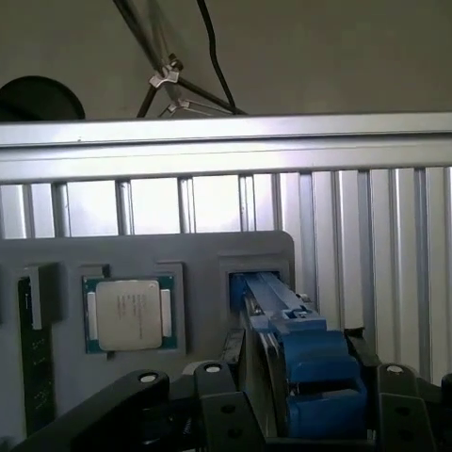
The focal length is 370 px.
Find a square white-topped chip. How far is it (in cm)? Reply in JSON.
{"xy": [128, 305], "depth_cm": 22.1}
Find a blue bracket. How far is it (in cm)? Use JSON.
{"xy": [327, 390], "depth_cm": 11.1}
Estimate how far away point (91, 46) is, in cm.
98.5
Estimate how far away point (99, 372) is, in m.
0.233
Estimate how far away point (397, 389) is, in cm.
10.0
